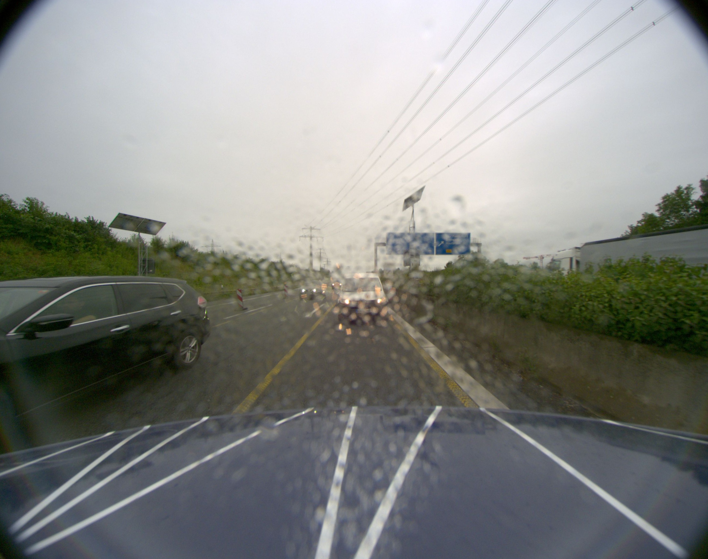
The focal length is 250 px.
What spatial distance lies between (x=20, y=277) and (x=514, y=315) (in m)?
22.7

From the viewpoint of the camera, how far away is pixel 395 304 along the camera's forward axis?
15383 mm

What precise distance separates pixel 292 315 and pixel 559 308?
34.0 feet

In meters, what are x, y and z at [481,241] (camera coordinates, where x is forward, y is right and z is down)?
(47.61, 24.12, -7.74)

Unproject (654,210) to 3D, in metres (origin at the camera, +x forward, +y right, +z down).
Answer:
(26.01, 31.24, -7.50)

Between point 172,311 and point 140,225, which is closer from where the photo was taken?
point 172,311

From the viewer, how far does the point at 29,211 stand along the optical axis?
59.6 feet

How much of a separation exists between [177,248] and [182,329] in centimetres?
3508

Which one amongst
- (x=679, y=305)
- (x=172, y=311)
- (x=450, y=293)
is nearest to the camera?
(x=679, y=305)

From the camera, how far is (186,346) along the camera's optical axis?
14.4 feet

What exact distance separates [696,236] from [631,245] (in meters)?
2.53

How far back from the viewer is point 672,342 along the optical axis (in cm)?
217

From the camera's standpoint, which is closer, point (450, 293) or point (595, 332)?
point (595, 332)

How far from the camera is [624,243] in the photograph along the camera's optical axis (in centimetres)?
1378

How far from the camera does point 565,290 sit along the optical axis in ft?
12.1

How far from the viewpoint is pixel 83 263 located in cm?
1650

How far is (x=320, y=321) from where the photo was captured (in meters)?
10.0

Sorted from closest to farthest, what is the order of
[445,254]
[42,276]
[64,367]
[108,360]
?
[64,367] < [108,360] < [42,276] < [445,254]

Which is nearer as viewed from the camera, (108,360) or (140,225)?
(108,360)

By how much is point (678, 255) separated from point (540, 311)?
14.5m

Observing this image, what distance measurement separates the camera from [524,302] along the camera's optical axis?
4.03m

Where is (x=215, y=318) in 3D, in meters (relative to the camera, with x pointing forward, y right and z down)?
(11.53, -6.49, 1.69)

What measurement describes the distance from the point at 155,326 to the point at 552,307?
5947 mm
